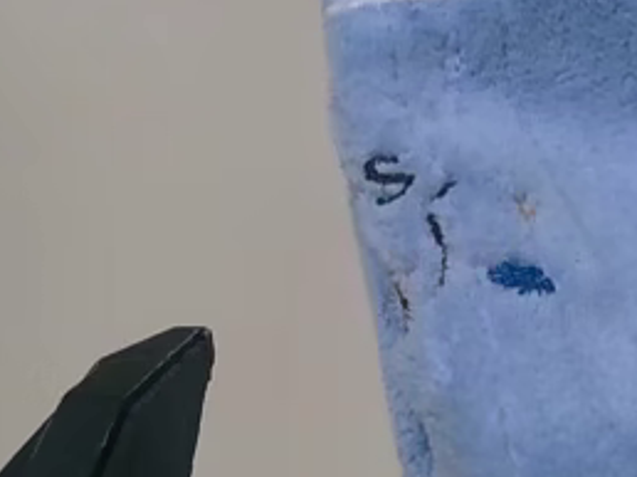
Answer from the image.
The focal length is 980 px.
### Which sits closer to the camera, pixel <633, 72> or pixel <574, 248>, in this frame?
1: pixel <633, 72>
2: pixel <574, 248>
2: pixel <574, 248>

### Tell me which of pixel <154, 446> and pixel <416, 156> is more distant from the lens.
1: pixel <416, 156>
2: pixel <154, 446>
1: pixel <416, 156>

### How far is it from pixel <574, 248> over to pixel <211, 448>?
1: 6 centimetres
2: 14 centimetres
1: 6 centimetres

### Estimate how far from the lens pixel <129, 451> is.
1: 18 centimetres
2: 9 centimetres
2: 9 centimetres

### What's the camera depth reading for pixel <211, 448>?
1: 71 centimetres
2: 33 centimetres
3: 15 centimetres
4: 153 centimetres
3: 15 centimetres

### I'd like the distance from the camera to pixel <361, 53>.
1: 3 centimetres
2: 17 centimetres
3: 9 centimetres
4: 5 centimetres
2: 17 centimetres

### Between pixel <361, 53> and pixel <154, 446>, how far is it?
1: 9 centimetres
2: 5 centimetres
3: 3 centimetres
1: 9 centimetres

